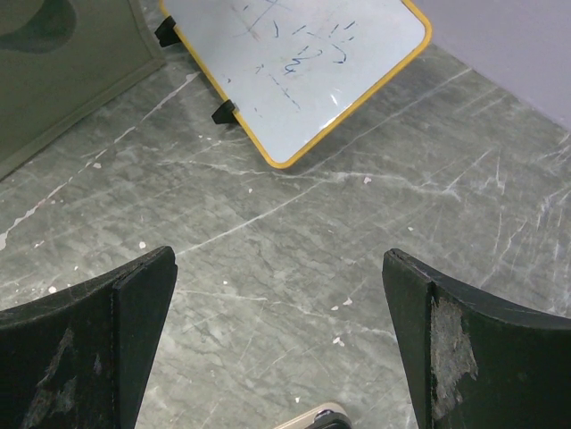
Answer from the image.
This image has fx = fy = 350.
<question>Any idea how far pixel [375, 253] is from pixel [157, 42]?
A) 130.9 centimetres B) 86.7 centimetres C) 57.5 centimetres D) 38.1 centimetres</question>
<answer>D</answer>
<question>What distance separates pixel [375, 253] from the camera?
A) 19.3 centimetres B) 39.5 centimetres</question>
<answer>B</answer>
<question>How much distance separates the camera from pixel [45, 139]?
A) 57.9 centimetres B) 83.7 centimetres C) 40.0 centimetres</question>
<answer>C</answer>
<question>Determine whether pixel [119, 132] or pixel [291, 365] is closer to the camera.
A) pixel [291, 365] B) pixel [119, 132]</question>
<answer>A</answer>
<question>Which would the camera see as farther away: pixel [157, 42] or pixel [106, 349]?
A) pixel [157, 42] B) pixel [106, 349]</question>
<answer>A</answer>
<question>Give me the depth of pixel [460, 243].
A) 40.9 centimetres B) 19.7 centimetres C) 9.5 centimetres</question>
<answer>A</answer>
